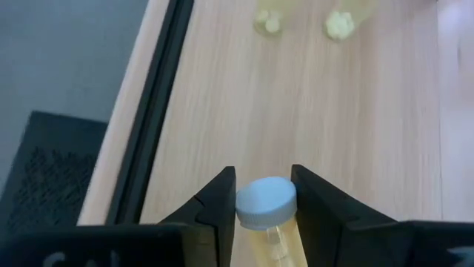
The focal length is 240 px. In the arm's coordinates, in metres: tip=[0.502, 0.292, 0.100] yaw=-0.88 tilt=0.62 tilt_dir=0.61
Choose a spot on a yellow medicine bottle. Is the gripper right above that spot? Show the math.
Yellow medicine bottle: at (267, 204)
Where the gripper would land: (261, 177)
Offset right in the image: about 0.000 m
Offset up in the image: about -0.011 m
Image right, in the arm's axes = (cos(yaw), sin(yaw)) = (cos(-0.88), sin(-0.88)) = (0.637, -0.771)
Image up, in the arm's axes = (-sin(yaw), cos(yaw)) = (0.771, 0.637)
Move = offset right * image right + offset up * image up = 0.000 * (0.637, -0.771) + (-0.011) * (0.771, 0.637) = (-0.008, -0.007) m
Goal = tip + move = (0.502, 0.292) + (-0.008, -0.007) = (0.494, 0.285) m
Distance to move = sqrt((-0.008)^2 + (-0.007)^2) = 0.011 m
Lined up (within 0.02 m)? 0.011 < 0.02, so yes
